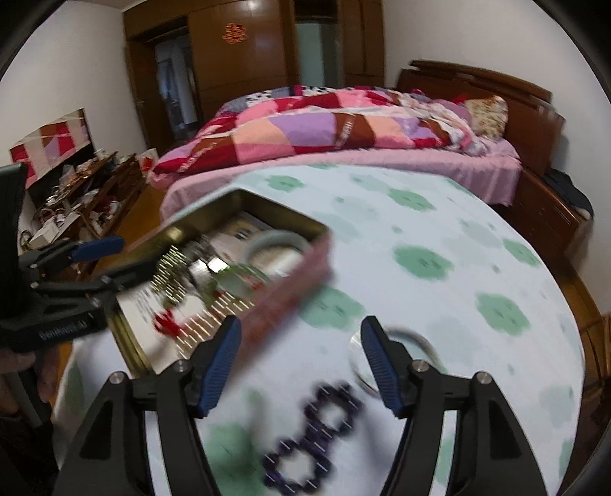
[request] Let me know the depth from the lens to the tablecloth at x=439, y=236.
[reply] 24.4cm or so.
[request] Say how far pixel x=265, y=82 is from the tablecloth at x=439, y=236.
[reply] They're about 324.9cm apart.
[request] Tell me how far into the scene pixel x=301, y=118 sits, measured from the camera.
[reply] Looks like 81.6cm.
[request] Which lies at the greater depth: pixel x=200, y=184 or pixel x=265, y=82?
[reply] Pixel x=265, y=82 is deeper.
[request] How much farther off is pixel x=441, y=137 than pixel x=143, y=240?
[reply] Depth difference is 67.6cm.
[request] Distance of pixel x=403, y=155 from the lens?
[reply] 84.0cm or so.
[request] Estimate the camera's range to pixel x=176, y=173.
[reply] Approximately 79.1cm.
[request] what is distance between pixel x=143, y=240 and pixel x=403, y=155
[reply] Around 97.1cm, point to point.
